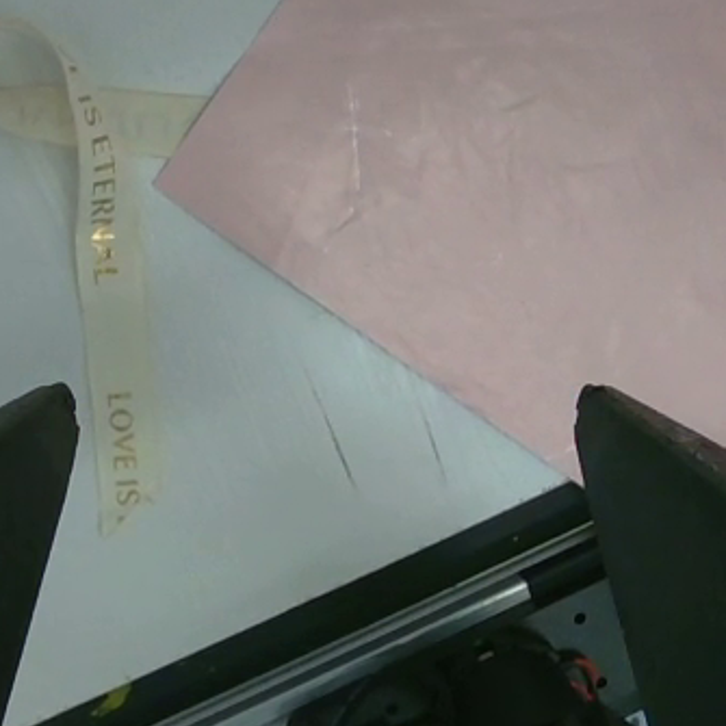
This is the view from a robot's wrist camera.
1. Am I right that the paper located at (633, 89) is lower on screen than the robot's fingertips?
No
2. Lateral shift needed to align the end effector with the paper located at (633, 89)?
Right by 5.1 inches
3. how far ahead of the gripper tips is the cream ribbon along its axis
Approx. 7.0 inches
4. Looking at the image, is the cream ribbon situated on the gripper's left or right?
Left
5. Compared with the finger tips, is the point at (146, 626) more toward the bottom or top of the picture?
Bottom
